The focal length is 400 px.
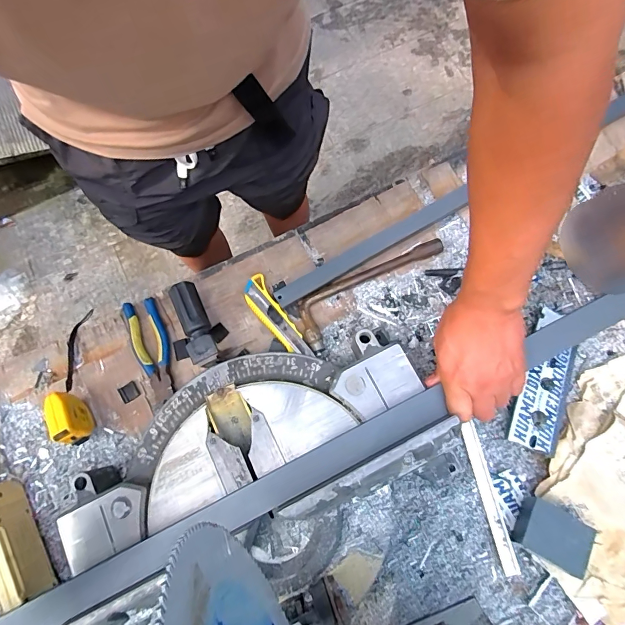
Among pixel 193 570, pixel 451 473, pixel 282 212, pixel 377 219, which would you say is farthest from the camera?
pixel 282 212

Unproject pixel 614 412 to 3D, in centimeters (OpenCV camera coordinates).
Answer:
(42.8, 14.1, 57.0)

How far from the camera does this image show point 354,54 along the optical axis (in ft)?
5.378

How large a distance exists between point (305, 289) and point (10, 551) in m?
0.509

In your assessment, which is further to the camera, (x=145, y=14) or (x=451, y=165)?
(x=451, y=165)

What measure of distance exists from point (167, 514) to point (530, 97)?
1.788 feet

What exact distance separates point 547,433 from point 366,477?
11.09 inches

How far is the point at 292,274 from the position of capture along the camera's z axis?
634mm

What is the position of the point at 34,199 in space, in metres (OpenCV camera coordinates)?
(-1.025, -0.418, 1.485)

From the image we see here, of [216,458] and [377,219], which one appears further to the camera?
[377,219]

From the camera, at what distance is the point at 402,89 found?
157.8 cm

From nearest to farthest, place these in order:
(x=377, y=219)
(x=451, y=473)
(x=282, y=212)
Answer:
(x=451, y=473)
(x=377, y=219)
(x=282, y=212)

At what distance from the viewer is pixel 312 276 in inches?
24.89

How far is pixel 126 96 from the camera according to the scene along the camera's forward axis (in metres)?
0.366

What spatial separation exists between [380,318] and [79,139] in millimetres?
486

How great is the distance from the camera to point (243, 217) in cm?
144.0

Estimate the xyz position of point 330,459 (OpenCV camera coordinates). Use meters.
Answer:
(0.022, 0.184, 0.502)

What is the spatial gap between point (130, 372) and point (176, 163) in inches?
12.48

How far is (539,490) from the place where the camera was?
21.49 inches

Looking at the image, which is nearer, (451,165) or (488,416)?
(488,416)

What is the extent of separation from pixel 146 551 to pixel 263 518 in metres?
0.139

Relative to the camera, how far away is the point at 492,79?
0.289 meters

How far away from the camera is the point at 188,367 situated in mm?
603
